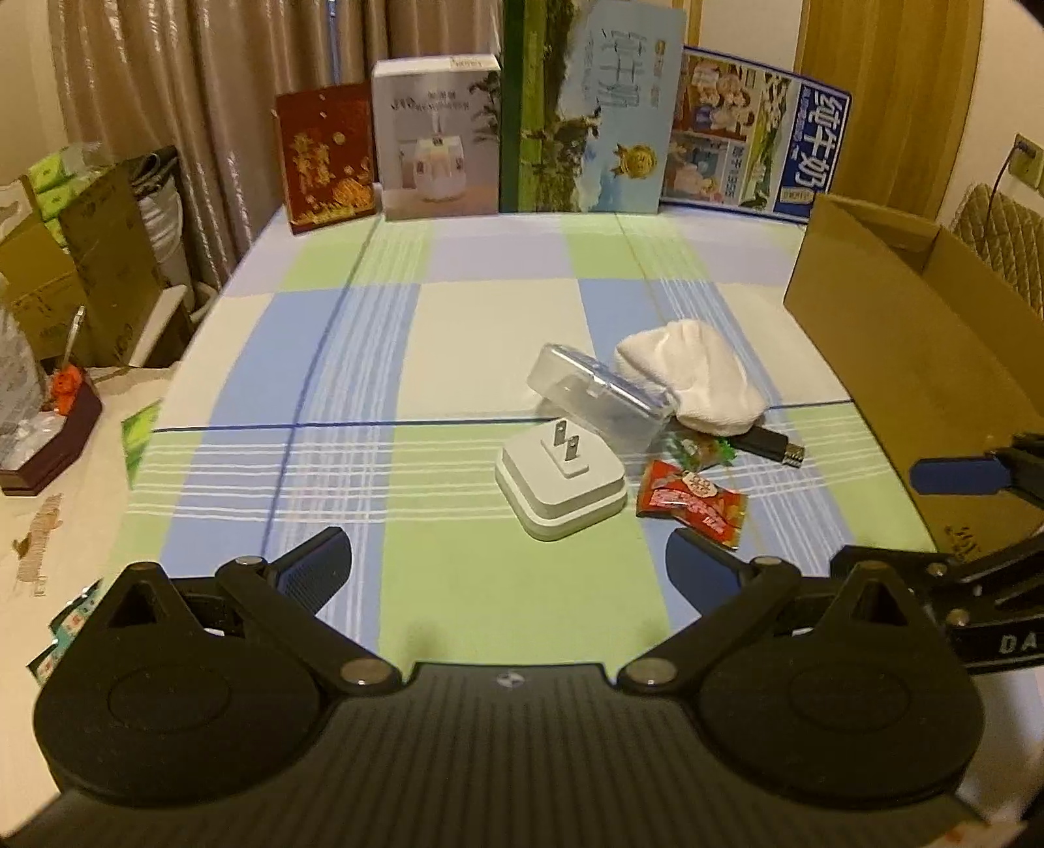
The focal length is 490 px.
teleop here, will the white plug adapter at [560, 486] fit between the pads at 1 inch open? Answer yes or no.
no

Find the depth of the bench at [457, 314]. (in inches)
About 16.0 inches from the camera.

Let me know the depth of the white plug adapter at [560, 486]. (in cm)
That's 25.6 centimetres.

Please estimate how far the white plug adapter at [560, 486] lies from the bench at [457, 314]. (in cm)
Just about 20.8 centimetres.

